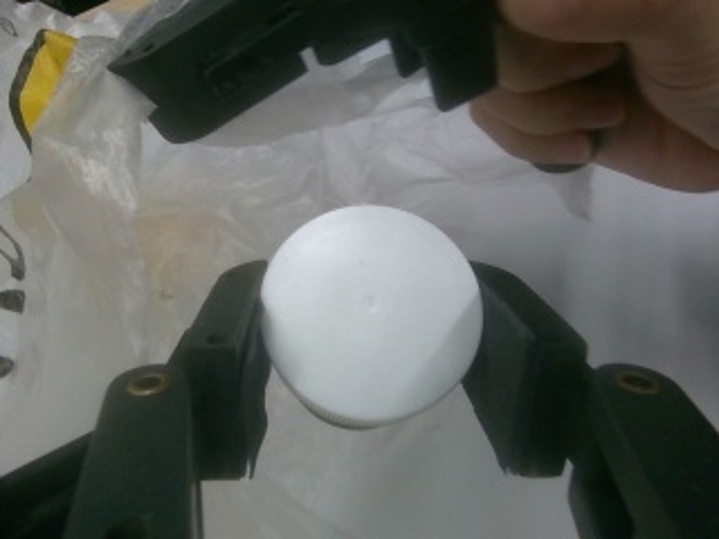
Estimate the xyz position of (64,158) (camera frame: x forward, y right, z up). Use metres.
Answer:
(0.109, -0.069, 0.026)

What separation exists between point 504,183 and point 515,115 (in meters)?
0.194

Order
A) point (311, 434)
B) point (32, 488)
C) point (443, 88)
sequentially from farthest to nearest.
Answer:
point (311, 434)
point (443, 88)
point (32, 488)

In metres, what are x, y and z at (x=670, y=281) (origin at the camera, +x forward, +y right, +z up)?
(0.298, 0.180, -0.007)

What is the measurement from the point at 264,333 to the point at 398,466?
15.7 centimetres

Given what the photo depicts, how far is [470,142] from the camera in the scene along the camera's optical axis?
345 mm

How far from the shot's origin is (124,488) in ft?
0.155

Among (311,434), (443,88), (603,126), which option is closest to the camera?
(443,88)

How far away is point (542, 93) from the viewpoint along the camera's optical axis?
0.144m

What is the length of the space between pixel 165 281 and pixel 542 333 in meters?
0.219

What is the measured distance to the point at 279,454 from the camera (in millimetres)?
206

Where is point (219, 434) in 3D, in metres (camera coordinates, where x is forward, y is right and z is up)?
(0.070, -0.021, -0.024)

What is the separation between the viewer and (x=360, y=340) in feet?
0.235

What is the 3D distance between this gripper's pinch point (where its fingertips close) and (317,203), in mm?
187

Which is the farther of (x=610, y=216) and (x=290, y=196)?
(x=610, y=216)

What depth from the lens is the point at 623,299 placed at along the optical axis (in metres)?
0.285

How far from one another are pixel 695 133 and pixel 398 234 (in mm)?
116

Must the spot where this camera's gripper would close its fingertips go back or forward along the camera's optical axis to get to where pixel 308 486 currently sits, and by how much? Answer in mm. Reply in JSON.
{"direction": "forward", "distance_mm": 86}

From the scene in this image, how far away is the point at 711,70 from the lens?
0.123 metres

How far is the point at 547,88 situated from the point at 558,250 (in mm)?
178

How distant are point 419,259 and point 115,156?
0.078m

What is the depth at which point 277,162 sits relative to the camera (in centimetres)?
29.8

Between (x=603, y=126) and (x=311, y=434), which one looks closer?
(x=603, y=126)

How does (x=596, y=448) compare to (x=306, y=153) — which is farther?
(x=306, y=153)

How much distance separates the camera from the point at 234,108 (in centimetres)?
10.9

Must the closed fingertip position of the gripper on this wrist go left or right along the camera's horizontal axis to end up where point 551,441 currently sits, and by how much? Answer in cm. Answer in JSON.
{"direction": "right", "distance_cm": 2.8}

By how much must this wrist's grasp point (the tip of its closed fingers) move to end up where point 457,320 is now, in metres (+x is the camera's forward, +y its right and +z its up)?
(-0.039, 0.015, 0.000)
